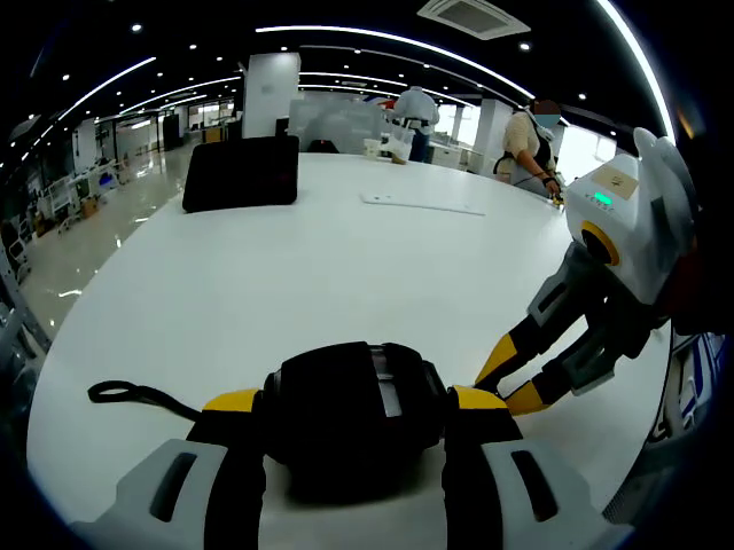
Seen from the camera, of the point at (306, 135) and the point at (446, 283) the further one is the point at (306, 135).
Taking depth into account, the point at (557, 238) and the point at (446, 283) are 54 cm apart.
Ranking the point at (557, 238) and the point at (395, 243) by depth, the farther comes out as the point at (557, 238).
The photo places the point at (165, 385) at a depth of 13 cm.
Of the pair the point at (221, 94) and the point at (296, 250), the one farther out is the point at (221, 94).
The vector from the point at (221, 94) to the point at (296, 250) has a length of 587 cm.
